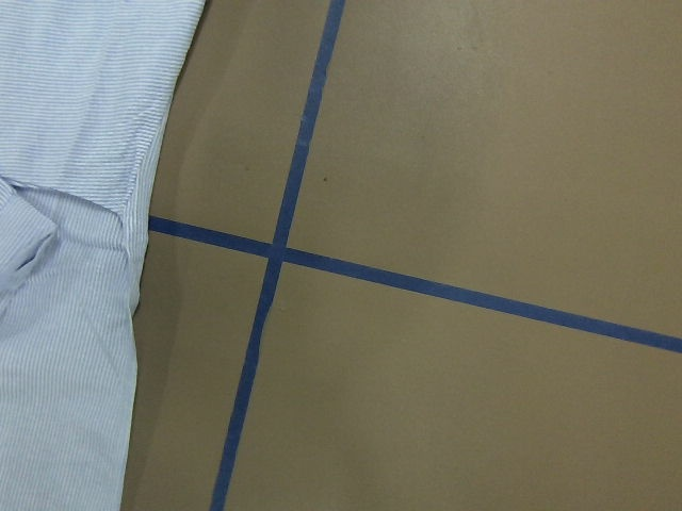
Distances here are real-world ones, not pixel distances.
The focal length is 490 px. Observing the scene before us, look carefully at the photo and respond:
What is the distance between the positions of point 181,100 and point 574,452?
367mm

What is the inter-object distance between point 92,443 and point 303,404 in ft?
0.476

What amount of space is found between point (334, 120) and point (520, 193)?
5.48 inches

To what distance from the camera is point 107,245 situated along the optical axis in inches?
13.18

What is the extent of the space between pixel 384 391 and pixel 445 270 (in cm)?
9.4

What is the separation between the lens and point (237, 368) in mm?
340

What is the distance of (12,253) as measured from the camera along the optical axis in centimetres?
33.3

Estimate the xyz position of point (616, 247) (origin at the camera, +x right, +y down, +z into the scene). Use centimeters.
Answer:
(19.2, -0.4, 34.4)

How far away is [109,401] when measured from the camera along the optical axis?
0.334 metres

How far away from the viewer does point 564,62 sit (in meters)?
0.344

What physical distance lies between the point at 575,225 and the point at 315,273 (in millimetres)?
184

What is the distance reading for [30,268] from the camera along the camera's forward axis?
33.4cm

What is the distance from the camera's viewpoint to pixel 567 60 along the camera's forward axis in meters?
0.344

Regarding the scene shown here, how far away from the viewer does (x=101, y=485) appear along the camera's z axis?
0.335 metres

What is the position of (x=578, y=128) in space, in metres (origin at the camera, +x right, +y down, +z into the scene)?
(0.165, -0.088, 0.344)

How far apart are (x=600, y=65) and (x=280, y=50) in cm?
22.3

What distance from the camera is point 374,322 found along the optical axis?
0.342 metres

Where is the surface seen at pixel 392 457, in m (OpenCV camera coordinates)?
(0.035, 0.141, 0.342)
